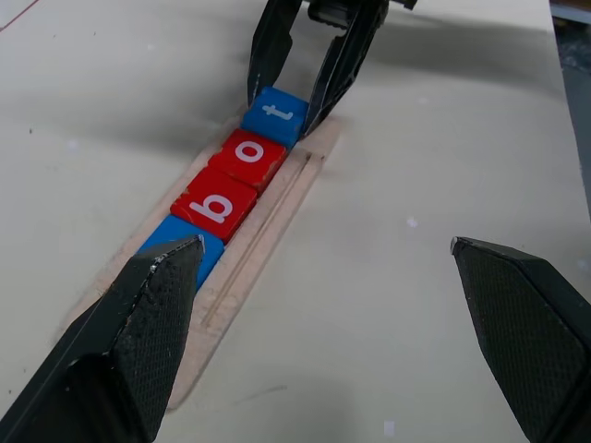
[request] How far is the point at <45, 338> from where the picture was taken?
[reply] 5.7 in
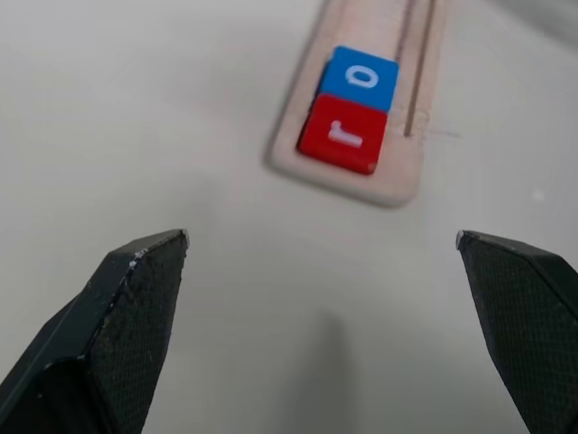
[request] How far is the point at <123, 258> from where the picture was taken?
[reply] 2.9 in
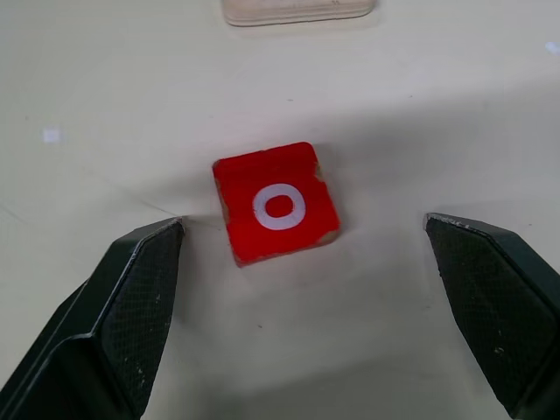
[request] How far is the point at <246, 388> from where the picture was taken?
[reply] 3.5 in
